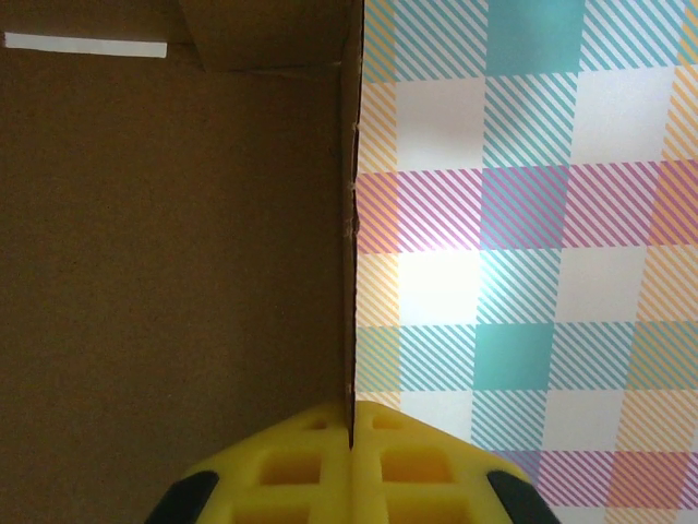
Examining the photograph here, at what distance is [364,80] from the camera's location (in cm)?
42.4

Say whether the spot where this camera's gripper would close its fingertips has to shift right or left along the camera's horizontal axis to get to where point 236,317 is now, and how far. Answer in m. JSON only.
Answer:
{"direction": "left", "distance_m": 0.035}

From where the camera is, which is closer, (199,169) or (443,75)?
(199,169)

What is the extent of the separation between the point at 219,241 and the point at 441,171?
35.4 centimetres

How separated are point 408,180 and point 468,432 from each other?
324 millimetres

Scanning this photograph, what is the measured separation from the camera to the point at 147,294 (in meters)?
0.13

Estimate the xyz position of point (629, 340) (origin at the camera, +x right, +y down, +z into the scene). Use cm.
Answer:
(32.7, 8.8, 48.6)

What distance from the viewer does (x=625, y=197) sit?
0.44 meters

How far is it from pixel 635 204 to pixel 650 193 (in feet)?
0.06

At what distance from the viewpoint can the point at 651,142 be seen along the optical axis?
16.66 inches

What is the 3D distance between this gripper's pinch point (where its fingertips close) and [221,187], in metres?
0.08

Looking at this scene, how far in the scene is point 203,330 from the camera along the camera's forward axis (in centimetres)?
13.2

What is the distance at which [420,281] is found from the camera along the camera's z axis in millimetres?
481

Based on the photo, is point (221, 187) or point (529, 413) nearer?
point (221, 187)

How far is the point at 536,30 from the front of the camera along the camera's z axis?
402mm

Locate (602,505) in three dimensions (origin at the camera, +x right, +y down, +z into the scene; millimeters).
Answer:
(339, 318, 557)

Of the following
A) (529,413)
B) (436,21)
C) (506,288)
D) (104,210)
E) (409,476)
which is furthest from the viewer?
(529,413)

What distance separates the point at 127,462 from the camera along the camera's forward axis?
13.2 cm

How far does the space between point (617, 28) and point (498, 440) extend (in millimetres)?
468

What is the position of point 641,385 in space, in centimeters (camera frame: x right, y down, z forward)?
(35.2, 14.5, 50.2)

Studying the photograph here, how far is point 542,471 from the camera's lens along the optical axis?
547mm

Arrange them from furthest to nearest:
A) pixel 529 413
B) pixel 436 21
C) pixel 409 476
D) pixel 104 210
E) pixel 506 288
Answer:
pixel 529 413, pixel 506 288, pixel 436 21, pixel 104 210, pixel 409 476

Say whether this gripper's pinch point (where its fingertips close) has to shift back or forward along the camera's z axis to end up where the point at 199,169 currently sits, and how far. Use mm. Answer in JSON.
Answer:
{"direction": "forward", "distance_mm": 39}

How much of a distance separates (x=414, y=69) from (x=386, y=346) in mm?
302

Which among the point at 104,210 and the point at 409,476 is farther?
the point at 104,210

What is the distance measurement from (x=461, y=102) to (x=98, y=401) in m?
0.40

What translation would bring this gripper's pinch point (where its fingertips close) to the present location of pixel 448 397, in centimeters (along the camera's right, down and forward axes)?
(12.7, 12.9, 43.0)
